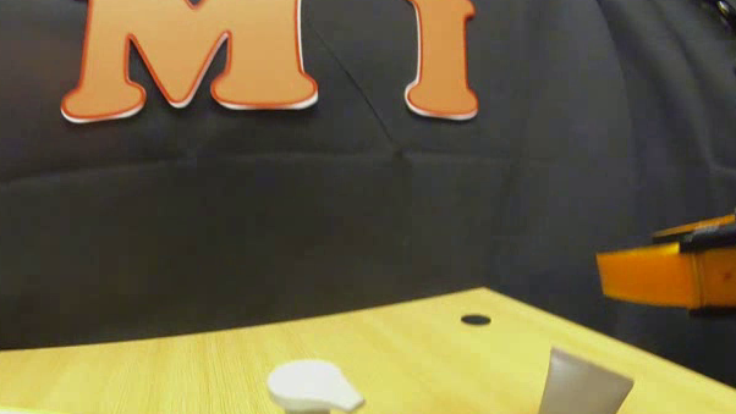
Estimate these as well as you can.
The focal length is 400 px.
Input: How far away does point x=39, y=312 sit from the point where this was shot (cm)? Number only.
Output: 42.9
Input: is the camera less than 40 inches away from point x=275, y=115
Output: yep
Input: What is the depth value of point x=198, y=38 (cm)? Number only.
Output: 48.6
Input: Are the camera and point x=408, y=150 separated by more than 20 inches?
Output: yep
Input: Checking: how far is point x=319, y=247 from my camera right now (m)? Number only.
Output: 0.621
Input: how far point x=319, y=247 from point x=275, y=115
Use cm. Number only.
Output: 24.6
